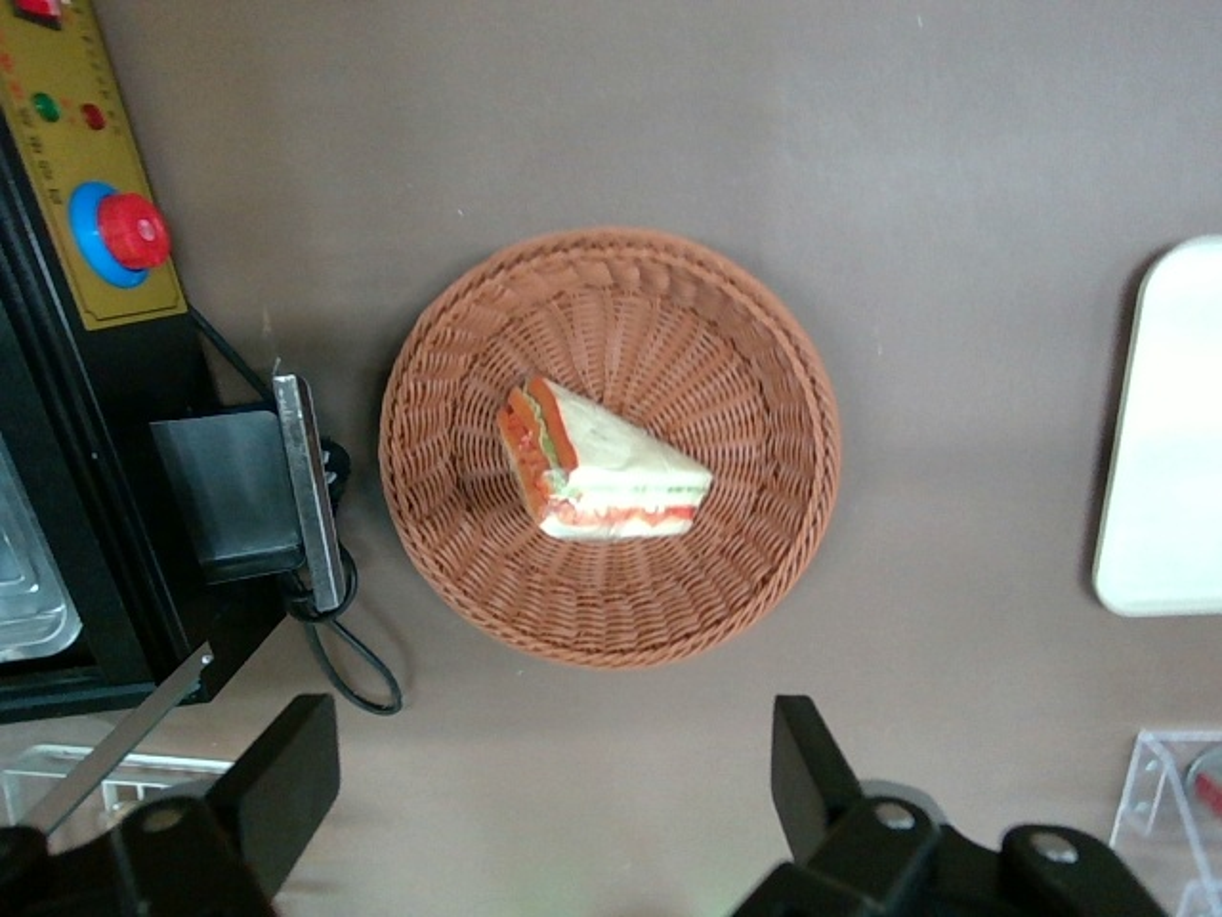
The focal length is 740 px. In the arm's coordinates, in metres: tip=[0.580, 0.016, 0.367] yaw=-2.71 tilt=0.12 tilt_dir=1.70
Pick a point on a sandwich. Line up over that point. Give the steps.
Sandwich: at (602, 469)
Going straight down, the gripper lands at: (610, 417)
Error right in the picture ≈ -0.002 m
Error up in the picture ≈ -0.017 m
Picture right, in the arm's axes = (cos(yaw), sin(yaw)) = (cos(-2.71), sin(-2.71)) = (-0.908, -0.418)
Picture up, in the arm's axes = (-sin(yaw), cos(yaw)) = (0.418, -0.908)
Move = error right * picture right + error up * picture up = -0.002 * (-0.908, -0.418) + (-0.017) * (0.418, -0.908) = (-0.005, 0.016) m
New position = tip + move = (0.580, 0.016) + (-0.005, 0.016) = (0.575, 0.032) m
Length of the move = sqrt((-0.005)^2 + 0.016^2) = 0.017 m
Lined up already (within 0.02 m)? 0.017 < 0.02, so yes
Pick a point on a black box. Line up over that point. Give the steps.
Black box: at (239, 493)
Going straight down, the gripper lands at: (610, 417)
Error right in the picture ≈ -0.242 m
Error up in the picture ≈ -0.049 m
Picture right, in the arm's axes = (cos(yaw), sin(yaw)) = (cos(-2.71), sin(-2.71)) = (-0.908, -0.418)
Picture up, in the arm's axes = (-sin(yaw), cos(yaw)) = (0.418, -0.908)
Move = error right * picture right + error up * picture up = -0.242 * (-0.908, -0.418) + (-0.049) * (0.418, -0.908) = (0.199, 0.146) m
New position = tip + move = (0.580, 0.016) + (0.199, 0.146) = (0.779, 0.162) m
Length of the move = sqrt(0.199^2 + 0.146^2) = 0.247 m
Lined up already (within 0.02 m)? 0.247 >= 0.02, so no
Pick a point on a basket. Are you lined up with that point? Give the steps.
Basket: at (764, 383)
Going straight down, the gripper lands at: (610, 417)
Error right in the picture ≈ 0.102 m
Error up in the picture ≈ 0.013 m
Picture right, in the arm's axes = (cos(yaw), sin(yaw)) = (cos(-2.71), sin(-2.71)) = (-0.908, -0.418)
Picture up, in the arm's axes = (-sin(yaw), cos(yaw)) = (0.418, -0.908)
Move = error right * picture right + error up * picture up = 0.102 * (-0.908, -0.418) + 0.013 * (0.418, -0.908) = (-0.087, -0.054) m
New position = tip + move = (0.580, 0.016) + (-0.087, -0.054) = (0.493, -0.038) m
Length of the move = sqrt((-0.087)^2 + (-0.054)^2) = 0.102 m
Lined up (within 0.02 m)? 0.102 >= 0.02, so no
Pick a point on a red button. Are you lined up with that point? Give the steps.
Red button: at (119, 234)
Going straight down, the gripper lands at: (610, 417)
Error right in the picture ≈ -0.273 m
Error up in the picture ≈ 0.112 m
Picture right, in the arm's axes = (cos(yaw), sin(yaw)) = (cos(-2.71), sin(-2.71)) = (-0.908, -0.418)
Picture up, in the arm's axes = (-sin(yaw), cos(yaw)) = (0.418, -0.908)
Move = error right * picture right + error up * picture up = -0.273 * (-0.908, -0.418) + 0.112 * (0.418, -0.908) = (0.295, 0.012) m
New position = tip + move = (0.580, 0.016) + (0.295, 0.012) = (0.875, 0.028) m
Length of the move = sqrt(0.295^2 + 0.012^2) = 0.295 m
Lined up (within 0.02 m)? 0.295 >= 0.02, so no
